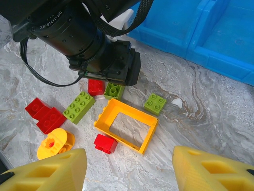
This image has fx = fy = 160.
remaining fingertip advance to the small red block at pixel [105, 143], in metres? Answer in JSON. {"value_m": 0.133}
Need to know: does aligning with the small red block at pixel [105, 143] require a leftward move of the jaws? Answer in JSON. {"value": true}
